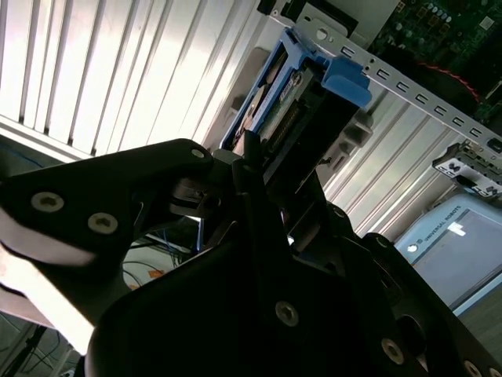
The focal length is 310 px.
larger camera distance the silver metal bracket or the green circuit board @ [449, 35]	the green circuit board
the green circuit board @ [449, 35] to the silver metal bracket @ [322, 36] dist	238 mm
